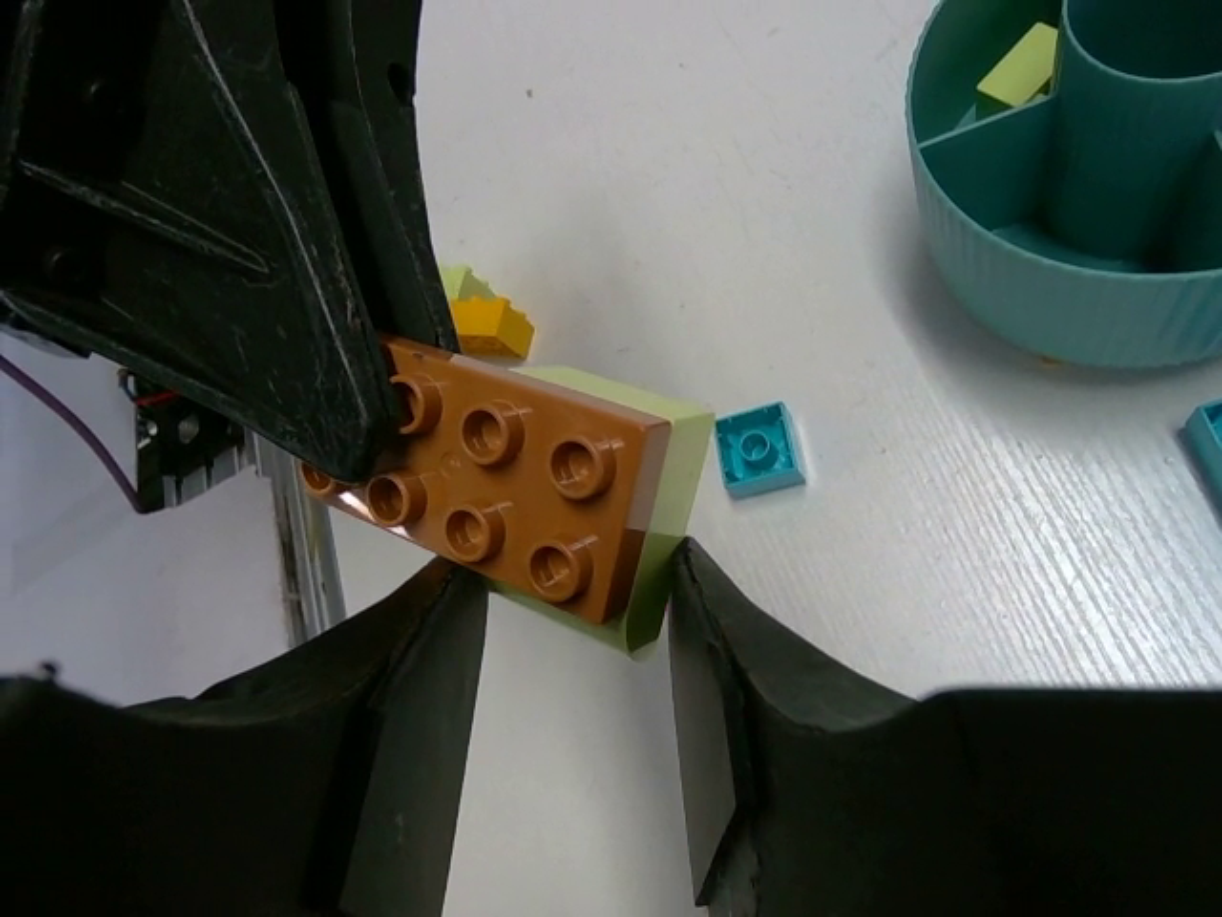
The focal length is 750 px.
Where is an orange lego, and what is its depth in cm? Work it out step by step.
Position in the image: (499, 440)
Edges: (457, 560), (515, 374)
Apparent size = √((515 - 457)² + (560 - 374)²) = 195 px
Real size ≈ 3.0 cm
Depth = focal length · real size / apparent size = 750 · 3.0 / 195 = 11.5 cm
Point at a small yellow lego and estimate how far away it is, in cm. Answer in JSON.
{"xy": [493, 329], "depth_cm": 38.7}
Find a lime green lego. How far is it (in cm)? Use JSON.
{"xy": [1020, 77], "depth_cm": 27.1}
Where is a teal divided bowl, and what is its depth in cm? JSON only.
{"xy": [1072, 209], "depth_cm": 26.1}
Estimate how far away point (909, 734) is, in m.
0.037
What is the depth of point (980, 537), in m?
0.292
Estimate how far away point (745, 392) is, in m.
0.350
